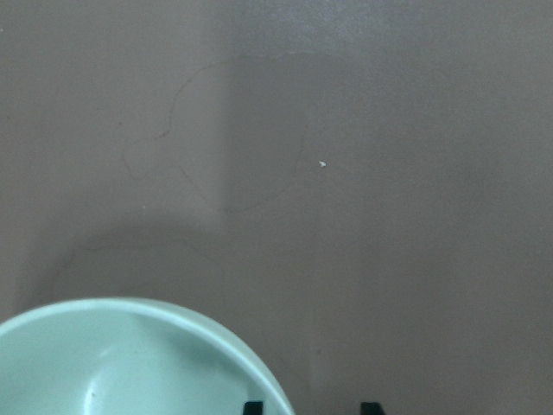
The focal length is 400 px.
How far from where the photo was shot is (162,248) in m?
0.182

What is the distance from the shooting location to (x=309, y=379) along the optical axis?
0.179m

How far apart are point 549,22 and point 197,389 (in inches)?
8.83

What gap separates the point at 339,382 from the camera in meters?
0.178

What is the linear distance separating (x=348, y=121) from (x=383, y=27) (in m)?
0.044

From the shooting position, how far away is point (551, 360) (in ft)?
0.571

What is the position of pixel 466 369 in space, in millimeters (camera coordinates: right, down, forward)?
(84, 72, 176)

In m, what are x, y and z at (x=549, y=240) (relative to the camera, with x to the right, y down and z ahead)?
(0.119, 0.015, 0.174)

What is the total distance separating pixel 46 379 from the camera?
0.167 metres

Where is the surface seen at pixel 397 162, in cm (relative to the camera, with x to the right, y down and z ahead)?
(5.3, -1.9, 17.7)

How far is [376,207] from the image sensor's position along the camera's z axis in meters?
0.177

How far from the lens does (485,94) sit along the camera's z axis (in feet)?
0.573

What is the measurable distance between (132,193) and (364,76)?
0.117 meters

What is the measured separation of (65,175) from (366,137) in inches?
5.47

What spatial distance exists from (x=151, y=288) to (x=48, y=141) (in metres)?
0.083

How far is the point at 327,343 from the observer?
0.178 metres

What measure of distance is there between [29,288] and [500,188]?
0.718ft

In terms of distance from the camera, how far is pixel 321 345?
0.585 ft
